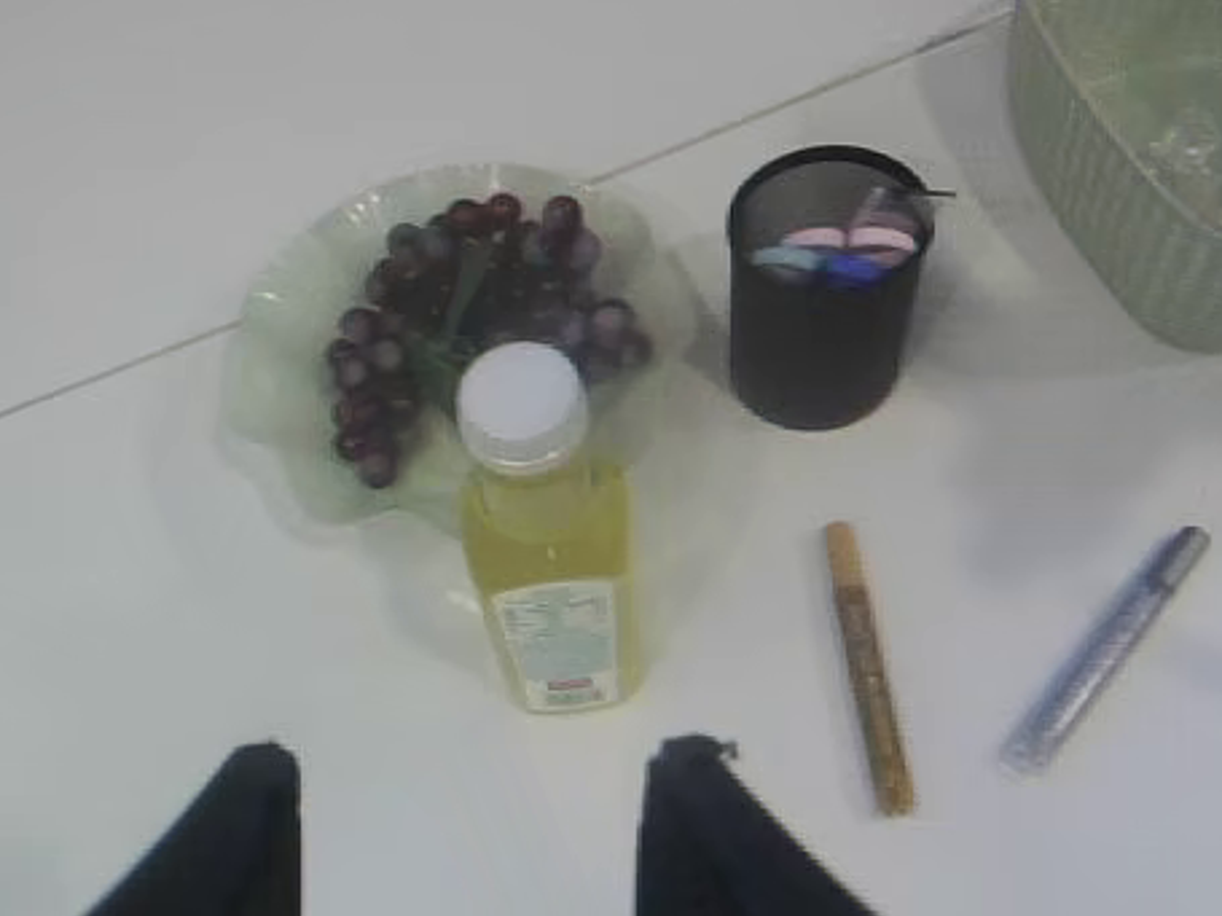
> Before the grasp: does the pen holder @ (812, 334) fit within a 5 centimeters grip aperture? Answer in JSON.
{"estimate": false}
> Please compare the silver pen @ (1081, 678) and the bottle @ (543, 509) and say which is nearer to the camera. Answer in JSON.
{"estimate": "bottle"}
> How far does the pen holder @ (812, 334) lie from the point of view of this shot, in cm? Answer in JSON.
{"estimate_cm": 55.8}
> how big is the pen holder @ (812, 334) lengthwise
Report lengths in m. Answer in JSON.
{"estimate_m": 0.126}
